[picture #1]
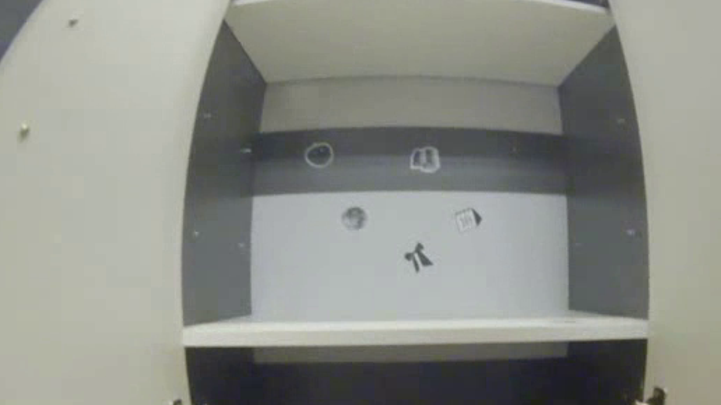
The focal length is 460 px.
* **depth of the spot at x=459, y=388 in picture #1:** 59 centimetres.
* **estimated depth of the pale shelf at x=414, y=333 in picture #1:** 37 centimetres.
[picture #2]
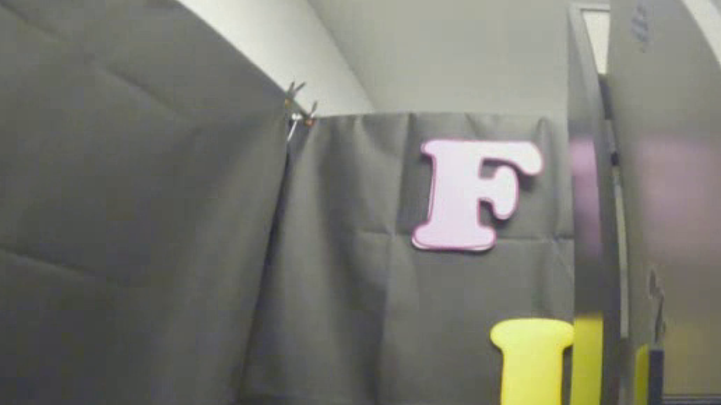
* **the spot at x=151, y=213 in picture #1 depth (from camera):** 39 centimetres.
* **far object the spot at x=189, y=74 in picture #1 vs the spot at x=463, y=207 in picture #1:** The spot at x=463, y=207 in picture #1.
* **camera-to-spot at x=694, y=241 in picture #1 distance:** 31 centimetres.
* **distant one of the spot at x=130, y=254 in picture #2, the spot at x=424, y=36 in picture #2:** The spot at x=424, y=36 in picture #2.
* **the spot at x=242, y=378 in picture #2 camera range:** 85 centimetres.
